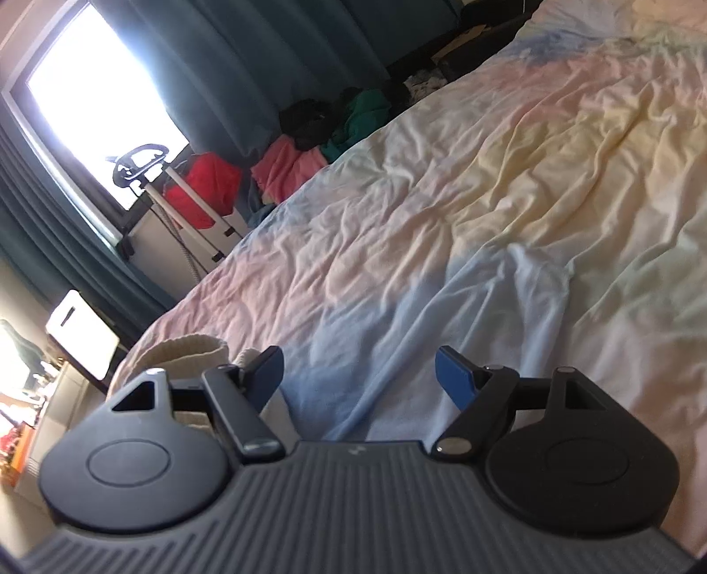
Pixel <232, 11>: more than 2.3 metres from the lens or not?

no

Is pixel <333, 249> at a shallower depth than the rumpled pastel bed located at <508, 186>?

no

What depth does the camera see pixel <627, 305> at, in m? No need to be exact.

0.16

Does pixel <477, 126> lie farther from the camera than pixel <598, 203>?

yes

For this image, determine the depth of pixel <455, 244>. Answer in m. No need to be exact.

0.29

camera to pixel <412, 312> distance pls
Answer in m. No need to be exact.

0.26

